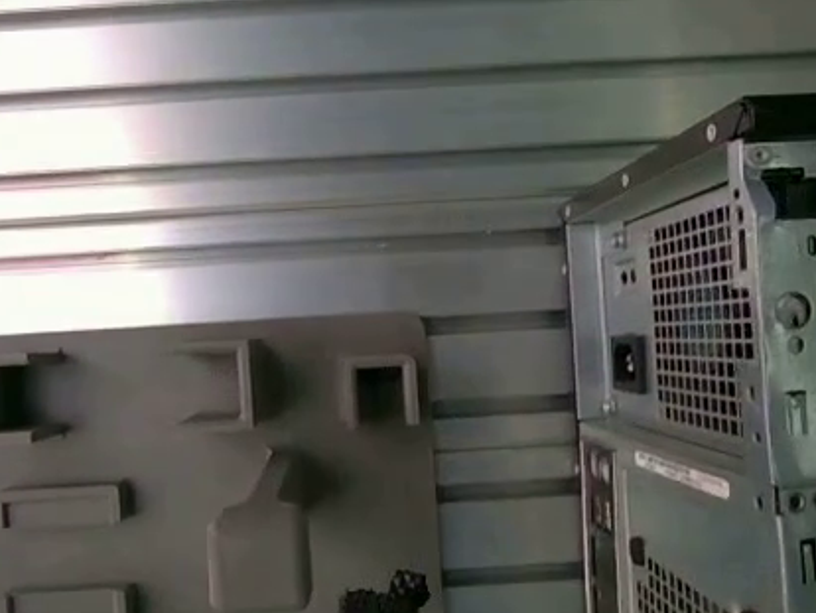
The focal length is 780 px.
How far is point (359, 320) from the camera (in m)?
0.363
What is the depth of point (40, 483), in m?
0.361
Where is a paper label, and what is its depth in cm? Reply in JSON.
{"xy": [690, 476], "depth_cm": 24.5}
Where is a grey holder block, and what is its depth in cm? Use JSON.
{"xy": [379, 387], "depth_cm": 35.4}
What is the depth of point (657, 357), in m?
0.301
